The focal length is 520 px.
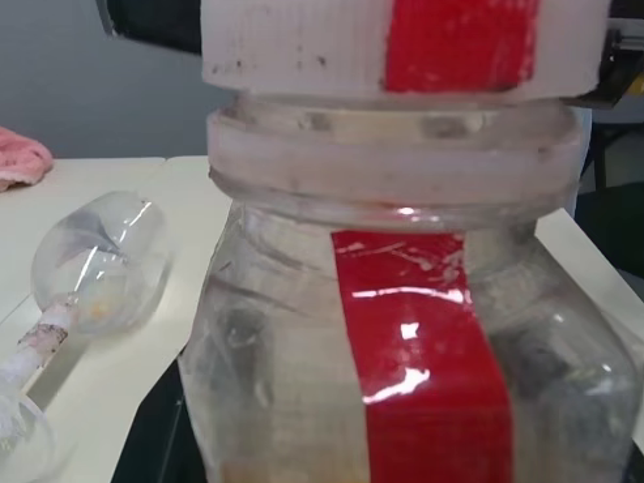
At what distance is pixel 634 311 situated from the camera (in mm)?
325

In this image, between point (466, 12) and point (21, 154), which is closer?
point (466, 12)

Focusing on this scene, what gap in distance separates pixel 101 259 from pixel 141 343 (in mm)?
55

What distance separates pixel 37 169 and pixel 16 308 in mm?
287

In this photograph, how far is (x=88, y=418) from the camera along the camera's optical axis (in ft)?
0.79

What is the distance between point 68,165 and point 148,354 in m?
0.43

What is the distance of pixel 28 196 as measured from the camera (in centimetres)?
53.0

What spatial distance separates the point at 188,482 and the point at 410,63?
0.06m

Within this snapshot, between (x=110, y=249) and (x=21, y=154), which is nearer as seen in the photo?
(x=110, y=249)

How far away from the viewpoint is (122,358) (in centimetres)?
28.1

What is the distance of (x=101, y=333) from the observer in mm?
300

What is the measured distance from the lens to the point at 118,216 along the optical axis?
318mm

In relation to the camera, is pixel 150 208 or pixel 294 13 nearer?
pixel 294 13

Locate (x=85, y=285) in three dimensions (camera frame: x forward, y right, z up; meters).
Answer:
(0.292, -0.136, -0.025)

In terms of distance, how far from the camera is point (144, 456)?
0.195ft

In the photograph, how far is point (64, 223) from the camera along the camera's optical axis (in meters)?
0.30

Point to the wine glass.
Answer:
[46, 329]

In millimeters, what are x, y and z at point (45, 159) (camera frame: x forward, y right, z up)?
(589, -322, 95)
